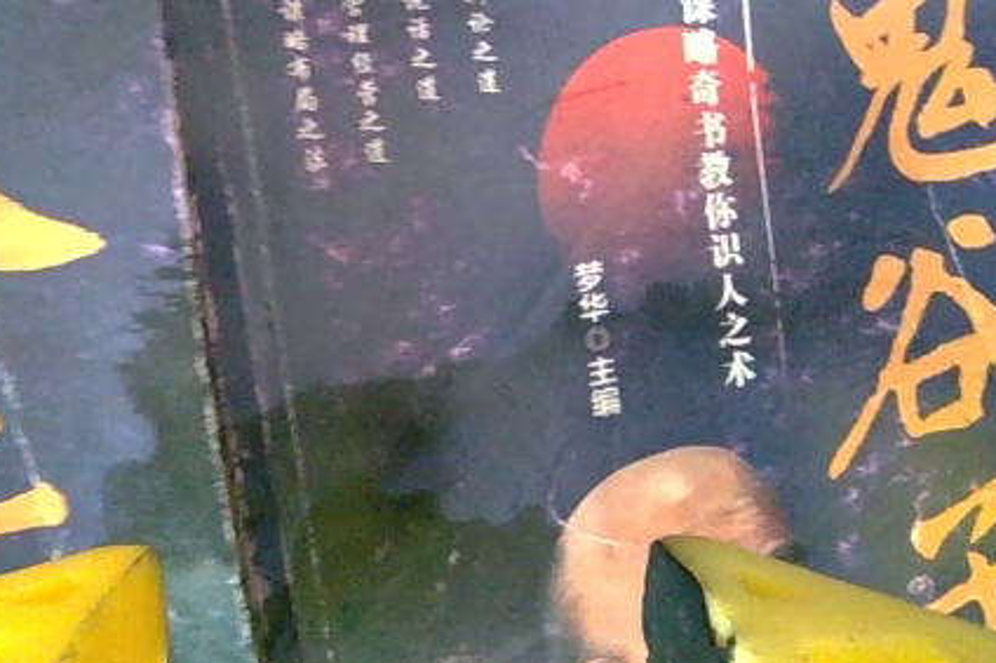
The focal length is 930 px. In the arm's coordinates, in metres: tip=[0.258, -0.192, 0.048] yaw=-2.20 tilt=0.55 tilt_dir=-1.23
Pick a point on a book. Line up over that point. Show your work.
Book: pixel (663, 149)
Where the gripper would land: (338, 520)
Error right in the image ≈ 0.044 m
Error up in the image ≈ 0.047 m
Image right, in the arm's axes = (cos(yaw), sin(yaw)) = (cos(-2.20), sin(-2.20)) = (-0.589, -0.808)
Image up, in the arm's axes = (-sin(yaw), cos(yaw)) = (0.808, -0.589)
Move = error right * image right + error up * image up = 0.044 * (-0.589, -0.808) + 0.047 * (0.808, -0.589) = (0.012, -0.063) m
Goal = tip + move = (0.258, -0.192) + (0.012, -0.063) = (0.270, -0.255) m
Distance to move = sqrt(0.012^2 + (-0.063)^2) = 0.064 m
Lined up before the move (within 0.02 m)? 0.064 >= 0.02, so no
